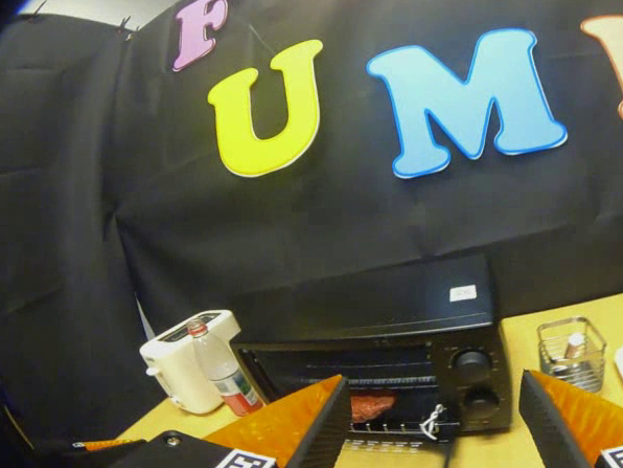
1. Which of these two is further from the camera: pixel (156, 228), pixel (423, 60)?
pixel (156, 228)
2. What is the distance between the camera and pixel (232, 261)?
approx. 824 millimetres
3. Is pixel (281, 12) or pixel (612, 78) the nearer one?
pixel (612, 78)
